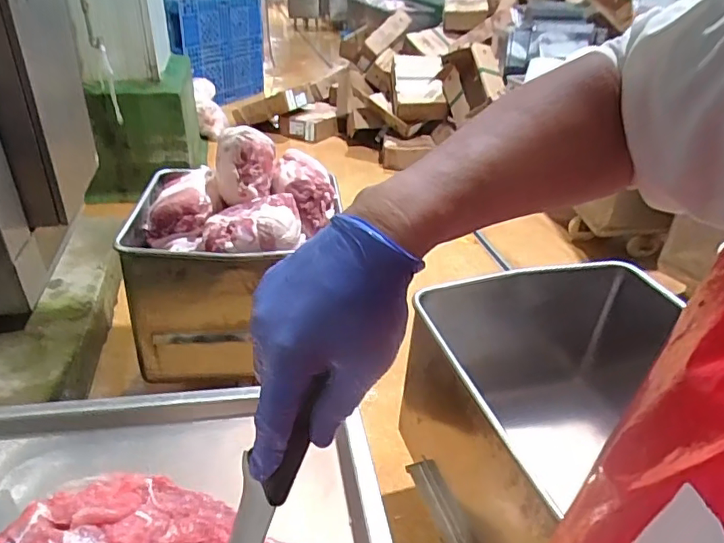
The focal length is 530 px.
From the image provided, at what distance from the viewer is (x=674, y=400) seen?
0.250 m

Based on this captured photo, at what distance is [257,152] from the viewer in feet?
5.531

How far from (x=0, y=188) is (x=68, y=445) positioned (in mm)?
1289

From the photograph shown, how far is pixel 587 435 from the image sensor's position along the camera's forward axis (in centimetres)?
155.9

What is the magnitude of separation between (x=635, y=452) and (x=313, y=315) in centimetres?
17.5

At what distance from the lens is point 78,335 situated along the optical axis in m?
1.884

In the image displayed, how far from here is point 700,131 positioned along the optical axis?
0.310 m

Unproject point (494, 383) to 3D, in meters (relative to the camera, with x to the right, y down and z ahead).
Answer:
(0.384, 0.326, 1.563)

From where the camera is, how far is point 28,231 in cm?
181.0

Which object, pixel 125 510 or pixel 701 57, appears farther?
pixel 125 510

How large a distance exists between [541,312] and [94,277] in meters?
1.745

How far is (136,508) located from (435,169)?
14.67 inches

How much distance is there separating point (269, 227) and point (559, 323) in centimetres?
85.9

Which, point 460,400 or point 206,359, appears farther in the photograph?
point 206,359

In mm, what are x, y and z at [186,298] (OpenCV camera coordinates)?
(-532, 82, 1603)

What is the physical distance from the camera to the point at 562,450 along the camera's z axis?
1.547 meters

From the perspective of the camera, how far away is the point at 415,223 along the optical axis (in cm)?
29.5

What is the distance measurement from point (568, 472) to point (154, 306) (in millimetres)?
1285

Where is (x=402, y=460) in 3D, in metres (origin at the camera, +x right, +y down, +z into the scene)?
(0.120, 0.568, 1.615)

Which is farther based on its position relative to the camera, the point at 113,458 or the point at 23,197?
the point at 23,197

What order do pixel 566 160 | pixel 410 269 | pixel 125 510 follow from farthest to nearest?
pixel 125 510
pixel 566 160
pixel 410 269

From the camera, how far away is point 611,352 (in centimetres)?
161.4

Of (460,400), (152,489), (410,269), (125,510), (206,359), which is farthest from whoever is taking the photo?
(206,359)
